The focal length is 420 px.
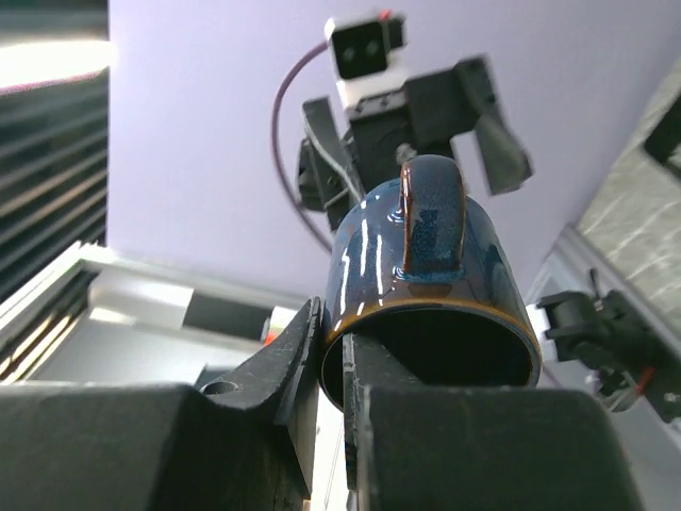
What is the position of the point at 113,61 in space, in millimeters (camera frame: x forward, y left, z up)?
(677, 385, 315)

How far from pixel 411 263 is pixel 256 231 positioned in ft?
2.43

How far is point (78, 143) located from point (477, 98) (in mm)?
3114

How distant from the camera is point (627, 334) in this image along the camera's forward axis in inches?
21.39

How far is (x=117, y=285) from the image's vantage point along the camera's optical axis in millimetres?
3328

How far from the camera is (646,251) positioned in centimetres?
60.5

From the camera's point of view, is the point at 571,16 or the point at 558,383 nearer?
the point at 571,16

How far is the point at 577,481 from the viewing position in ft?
0.09

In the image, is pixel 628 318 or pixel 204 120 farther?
pixel 204 120

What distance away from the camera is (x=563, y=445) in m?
0.03

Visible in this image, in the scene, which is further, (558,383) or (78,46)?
(78,46)

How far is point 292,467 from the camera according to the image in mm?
61

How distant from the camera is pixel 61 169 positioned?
264.0 cm

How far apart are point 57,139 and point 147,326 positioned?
5.105 feet

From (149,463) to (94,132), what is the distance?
3.45 metres

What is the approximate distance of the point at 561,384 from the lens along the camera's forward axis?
0.72 m

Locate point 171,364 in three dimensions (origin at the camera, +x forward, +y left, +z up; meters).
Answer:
(3.104, 1.319, -0.831)

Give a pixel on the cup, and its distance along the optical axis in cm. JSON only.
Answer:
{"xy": [426, 272], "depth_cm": 11.0}
